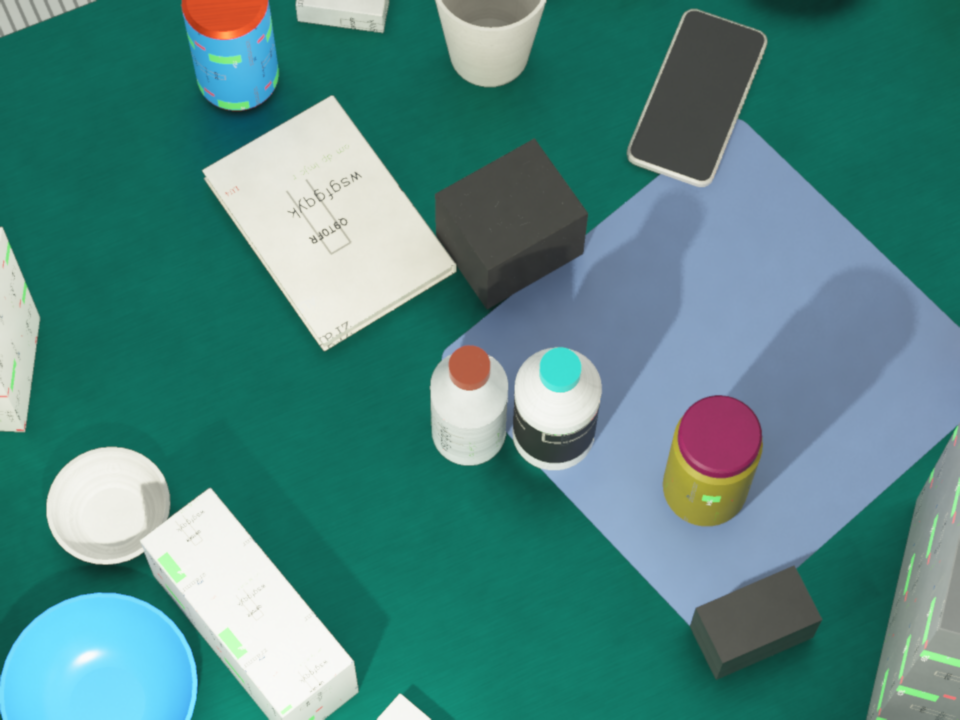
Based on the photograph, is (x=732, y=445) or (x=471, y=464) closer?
(x=732, y=445)

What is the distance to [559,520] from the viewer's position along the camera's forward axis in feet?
5.842

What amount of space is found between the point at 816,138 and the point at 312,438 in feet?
1.556

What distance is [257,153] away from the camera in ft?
6.163

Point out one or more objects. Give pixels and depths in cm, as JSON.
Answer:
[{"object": "bowl", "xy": [107, 504], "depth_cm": 177.8}]

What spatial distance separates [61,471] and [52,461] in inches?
1.56

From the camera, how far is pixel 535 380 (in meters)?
1.704

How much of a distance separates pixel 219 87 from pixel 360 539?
1.252ft

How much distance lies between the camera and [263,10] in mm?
1807

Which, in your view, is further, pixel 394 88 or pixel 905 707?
pixel 394 88

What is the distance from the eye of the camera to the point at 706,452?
167.4cm

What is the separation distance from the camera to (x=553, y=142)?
190.1 centimetres

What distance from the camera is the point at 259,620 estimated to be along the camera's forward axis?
165.9 cm

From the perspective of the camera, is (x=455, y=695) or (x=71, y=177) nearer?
(x=455, y=695)

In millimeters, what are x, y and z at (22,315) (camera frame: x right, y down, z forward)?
(-342, -33, 1773)

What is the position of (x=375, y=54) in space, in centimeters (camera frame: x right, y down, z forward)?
(-8.5, -24.9, 193.0)

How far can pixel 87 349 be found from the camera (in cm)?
183.0

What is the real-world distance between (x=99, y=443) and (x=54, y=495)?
0.065 metres
